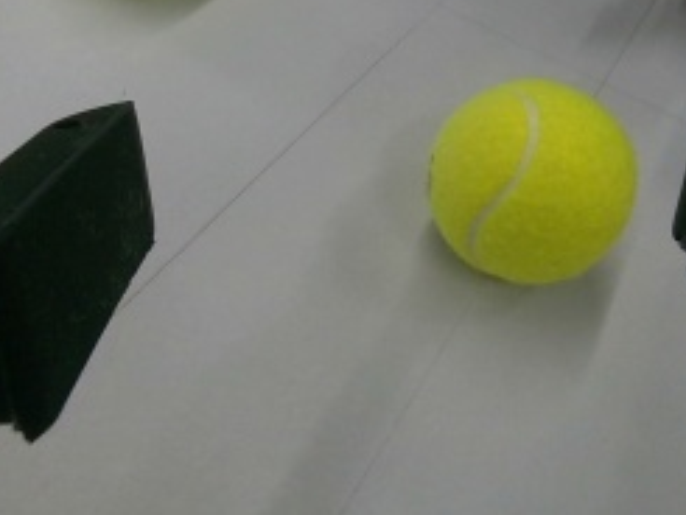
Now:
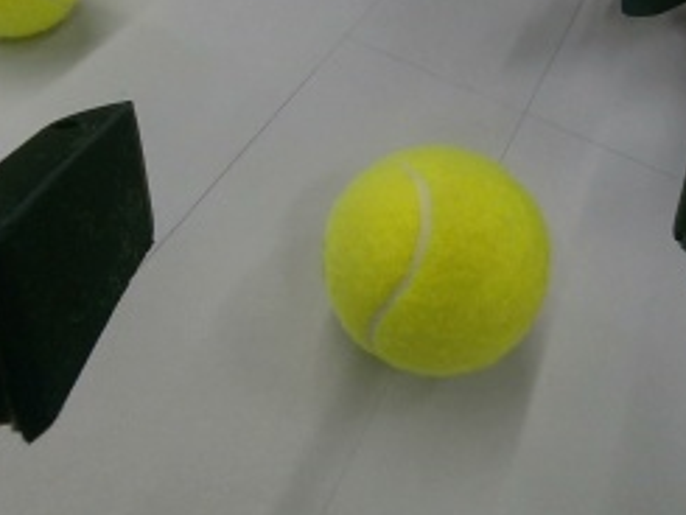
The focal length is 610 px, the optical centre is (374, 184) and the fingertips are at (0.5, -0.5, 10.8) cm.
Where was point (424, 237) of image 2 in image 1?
[531, 145]
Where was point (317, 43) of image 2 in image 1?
[412, 9]
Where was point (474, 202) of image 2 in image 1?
[577, 120]
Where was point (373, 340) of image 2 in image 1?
[475, 238]
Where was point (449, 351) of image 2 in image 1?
[545, 250]
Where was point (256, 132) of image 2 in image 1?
[355, 79]
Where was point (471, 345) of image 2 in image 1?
[565, 246]
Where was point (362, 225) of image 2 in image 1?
[475, 135]
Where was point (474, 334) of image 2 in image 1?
[569, 235]
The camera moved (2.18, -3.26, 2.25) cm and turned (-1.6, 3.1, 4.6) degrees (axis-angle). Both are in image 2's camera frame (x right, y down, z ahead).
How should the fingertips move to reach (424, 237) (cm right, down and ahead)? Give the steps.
In image 1: (531, 145)
Lens distortion: small
With the camera's turn undone = (531, 145) rotated by (1.6, -3.1, -4.6) degrees = (492, 117)
Shift in y = 117 − 237 = -120 px
Pixels from centre = 117 − 184 = -67 px
Depth = (focal length × move down − pixels from centre × move ahead) / shift = (610 × (-3.26) − (-67) × 2.25) / (-120) = (-1988.6 − (-150.75)) / (-120) = -1837.85 / (-120) = 15.3 cm
Right of the camera = (x − centre x) × depth / focal length = (424 − 374) × 15.3 / 610 = 1.3 cm
Down from the camera = (y − centre y) × depth / focal length = (237 − 184) × 15.3 / 610 = 1.3 cm
Offset = (right, down, depth) − fingertips = (1.3, 1.3, 15.3) − (0.5, -0.5, 10.8) = (0.8, 1.8, 4.5) cm
Between the fingers? no
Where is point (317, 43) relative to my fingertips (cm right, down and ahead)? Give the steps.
In image 1: (412, 9)
Lens distortion: small
With the camera's turn undone = (412, 9) rotated by (1.6, -3.1, -4.6) degrees = (364, -11)
Shift in y = -11 − 43 = -54 px
Pixels from centre = -11 − 184 = -195 px
Depth = (focal length × move down − pixels from centre × move ahead) / shift = (610 × (-3.26) − (-195) × 2.25) / (-54) = (-1988.6 − (-438.75)) / (-54) = -1549.85 / (-54) = 28.7 cm
Right of the camera = (x − centre x) × depth / focal length = (317 − 374) × 28.7 / 610 = -2.7 cm
Down from the camera = (y − centre y) × depth / focal length = (43 − 184) × 28.7 / 610 = -6.6 cm
Offset = (right, down, depth) − fingertips = (-2.7, -6.6, 28.7) − (0.5, -0.5, 10.8) = (-3.2, -6.1, 17.9) cm
Between the fingers? no
